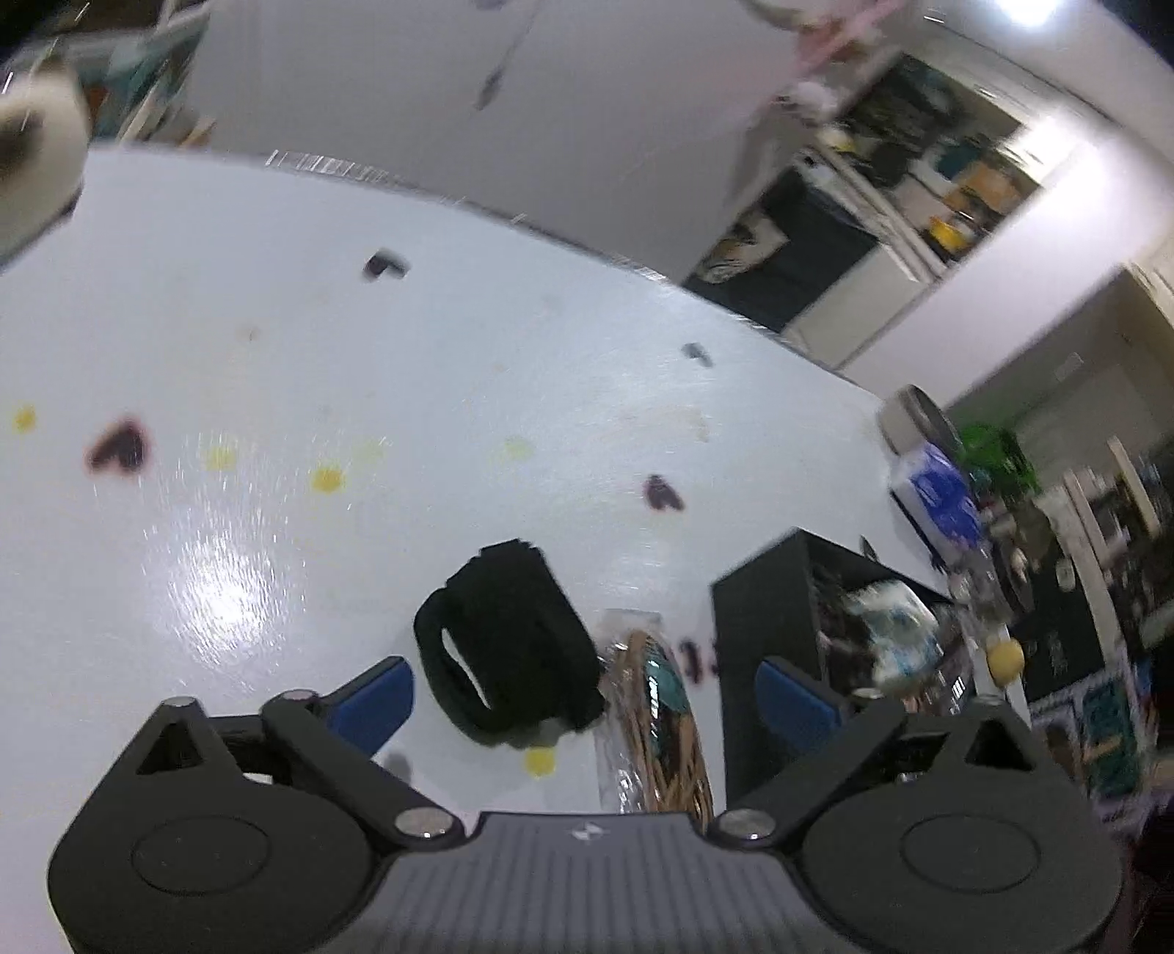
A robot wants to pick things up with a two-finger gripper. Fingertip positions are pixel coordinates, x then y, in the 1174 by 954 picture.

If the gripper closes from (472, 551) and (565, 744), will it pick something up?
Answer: Yes

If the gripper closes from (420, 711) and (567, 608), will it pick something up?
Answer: Yes

